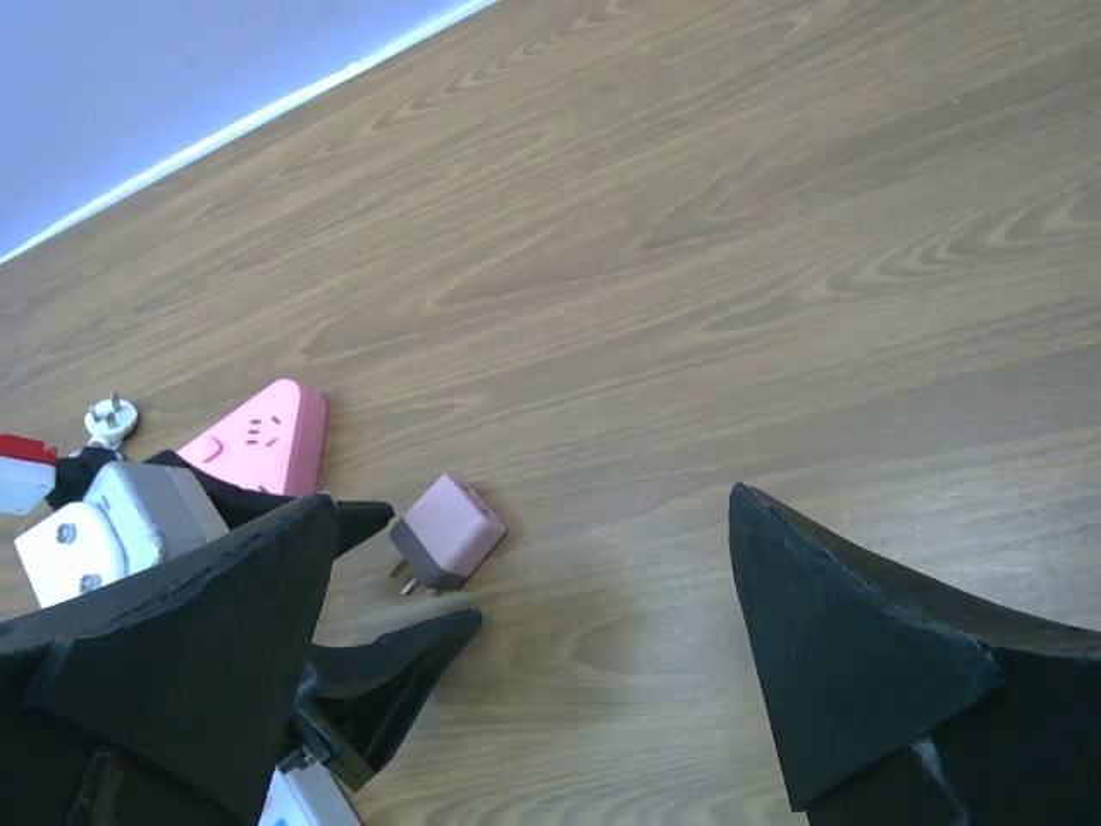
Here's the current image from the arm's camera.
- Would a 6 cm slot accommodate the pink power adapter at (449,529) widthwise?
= yes
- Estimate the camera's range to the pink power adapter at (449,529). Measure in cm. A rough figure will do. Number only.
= 33
